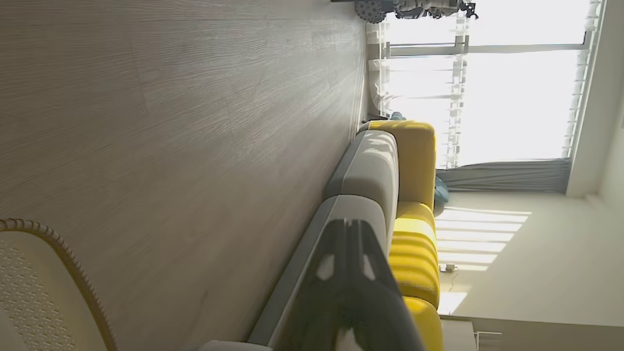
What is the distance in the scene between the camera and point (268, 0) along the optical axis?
4.340 feet

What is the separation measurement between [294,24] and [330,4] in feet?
2.355

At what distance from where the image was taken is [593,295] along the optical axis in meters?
2.407

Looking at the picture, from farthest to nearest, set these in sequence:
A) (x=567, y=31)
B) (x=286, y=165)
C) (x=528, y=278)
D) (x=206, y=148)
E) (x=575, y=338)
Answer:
(x=567, y=31), (x=528, y=278), (x=575, y=338), (x=286, y=165), (x=206, y=148)

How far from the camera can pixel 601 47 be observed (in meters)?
3.322

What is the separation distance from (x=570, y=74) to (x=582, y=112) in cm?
40.4

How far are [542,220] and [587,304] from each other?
122.7cm

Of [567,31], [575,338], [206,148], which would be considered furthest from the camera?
[567,31]

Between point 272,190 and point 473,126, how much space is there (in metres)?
3.174

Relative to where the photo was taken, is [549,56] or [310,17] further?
[549,56]

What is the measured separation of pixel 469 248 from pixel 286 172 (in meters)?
2.147

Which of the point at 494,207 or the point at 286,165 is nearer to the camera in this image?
the point at 286,165

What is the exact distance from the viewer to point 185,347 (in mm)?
877

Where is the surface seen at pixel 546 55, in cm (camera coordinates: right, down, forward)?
(231.5, -119.7, 351.4)

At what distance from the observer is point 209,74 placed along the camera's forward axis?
0.967 m

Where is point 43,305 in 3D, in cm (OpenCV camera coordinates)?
(-28.4, 13.8, 42.5)

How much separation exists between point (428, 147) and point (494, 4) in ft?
5.446

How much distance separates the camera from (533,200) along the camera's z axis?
12.462 ft

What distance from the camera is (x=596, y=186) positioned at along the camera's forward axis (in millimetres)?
3793

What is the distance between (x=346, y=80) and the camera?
2.701 m

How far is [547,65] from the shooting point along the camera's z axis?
11.639 ft

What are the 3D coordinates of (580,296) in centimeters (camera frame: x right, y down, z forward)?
(187.3, 84.9, 241.4)

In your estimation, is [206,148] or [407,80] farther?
[407,80]
